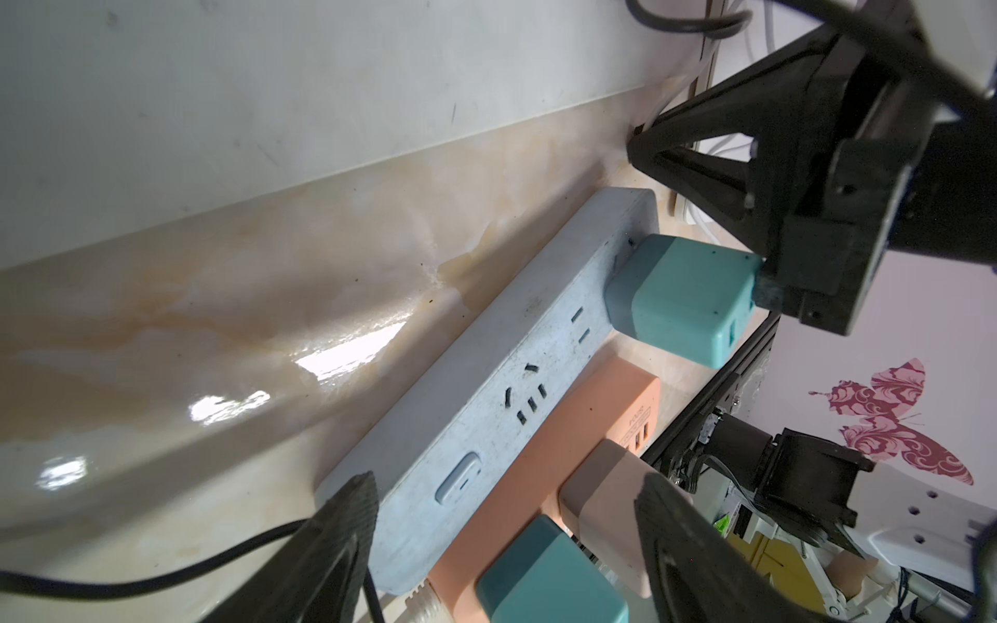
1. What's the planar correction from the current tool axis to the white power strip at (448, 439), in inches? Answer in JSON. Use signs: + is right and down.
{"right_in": -0.7, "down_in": -0.1}
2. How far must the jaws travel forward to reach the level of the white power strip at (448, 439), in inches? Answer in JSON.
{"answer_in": 0.7}
